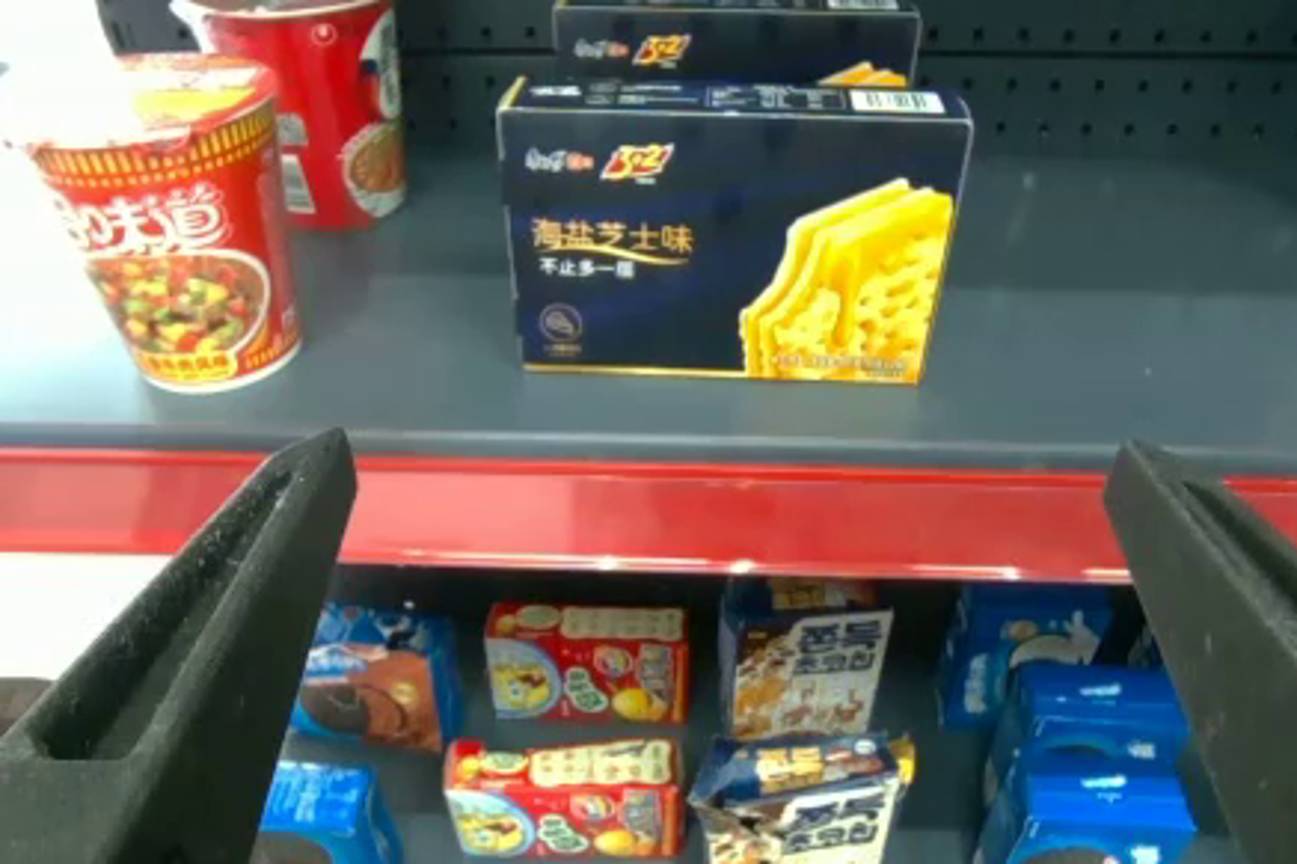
[request] Roughly how long would you say the red noodle cup at (161, 167) is?
[reply] 11.6 cm
[request] Depth to the red noodle cup at (161, 167), please.
[reply] 31.3 cm
